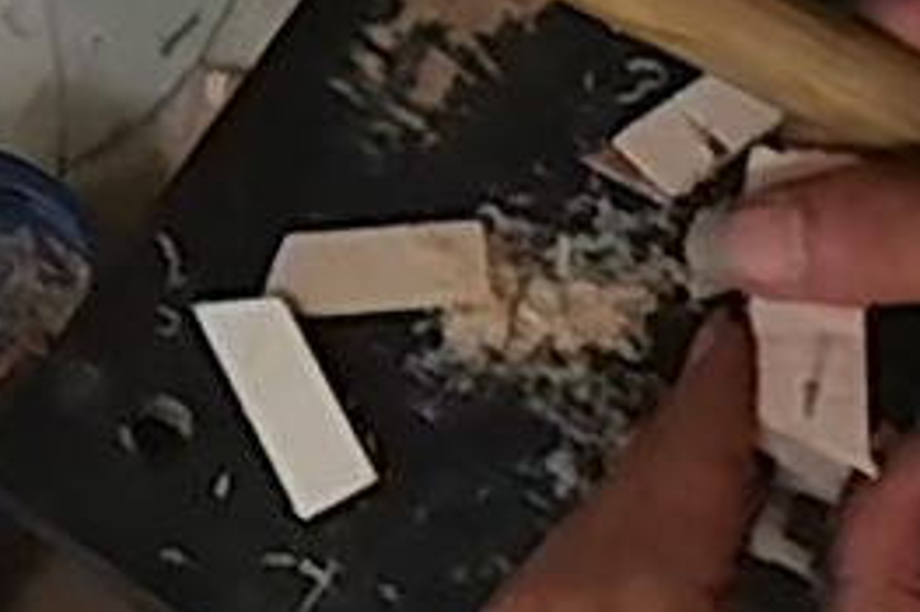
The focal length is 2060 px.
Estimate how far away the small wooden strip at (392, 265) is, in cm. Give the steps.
Edges: (266, 279), (491, 264)
Physical size ≈ 5.0 cm
Apparent size = sqrt((491 - 266)^2 + (279 - 264)^2) = 225 px
Depth = focal length * physical size / apparent size = 2060 * 5.0 / 225 = 45.8 cm
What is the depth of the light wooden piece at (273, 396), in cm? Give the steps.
Edges: (226, 300), (337, 510)
Physical size ≈ 5.2 cm
Apparent size = sqrt((337 - 226)^2 + (510 - 300)^2) = 238 px
Depth = focal length * physical size / apparent size = 2060 * 5.2 / 238 = 45.0 cm
